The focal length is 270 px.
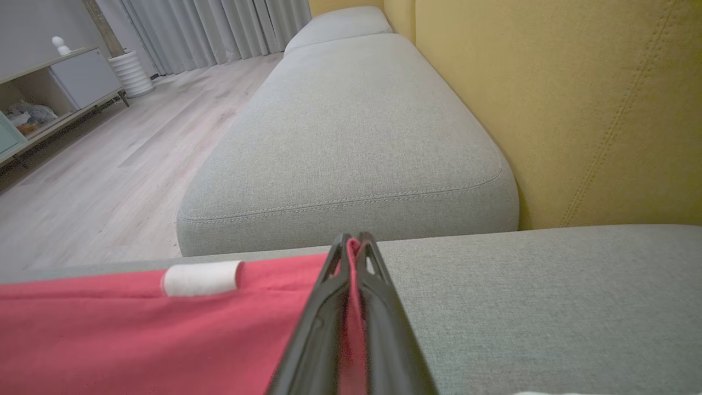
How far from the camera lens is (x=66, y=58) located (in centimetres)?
178.8

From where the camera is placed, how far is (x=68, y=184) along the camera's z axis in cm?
137.5

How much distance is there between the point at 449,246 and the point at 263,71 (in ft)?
9.005

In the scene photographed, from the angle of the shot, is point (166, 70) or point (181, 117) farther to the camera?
point (166, 70)

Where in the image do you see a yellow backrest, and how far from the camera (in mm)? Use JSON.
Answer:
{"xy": [575, 110], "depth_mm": 305}

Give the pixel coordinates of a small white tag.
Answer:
[201, 277]

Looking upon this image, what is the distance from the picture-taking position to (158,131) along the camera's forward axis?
1715 mm

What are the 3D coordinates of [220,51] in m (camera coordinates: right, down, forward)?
(-1.475, -1.891, 2.998)

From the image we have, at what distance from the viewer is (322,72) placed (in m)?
0.773

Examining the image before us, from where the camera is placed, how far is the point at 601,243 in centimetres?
24.9

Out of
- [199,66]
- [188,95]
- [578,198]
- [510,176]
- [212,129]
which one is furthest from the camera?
[199,66]

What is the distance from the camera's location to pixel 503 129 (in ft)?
1.492

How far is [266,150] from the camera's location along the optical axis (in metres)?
0.474

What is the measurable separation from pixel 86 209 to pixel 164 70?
9.157ft

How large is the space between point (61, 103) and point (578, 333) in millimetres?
2932

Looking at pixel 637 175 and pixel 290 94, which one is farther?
pixel 290 94

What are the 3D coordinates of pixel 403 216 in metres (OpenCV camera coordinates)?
(0.074, -0.004, 0.383)

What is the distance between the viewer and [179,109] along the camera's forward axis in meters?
2.011

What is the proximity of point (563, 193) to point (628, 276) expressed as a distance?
0.171 m
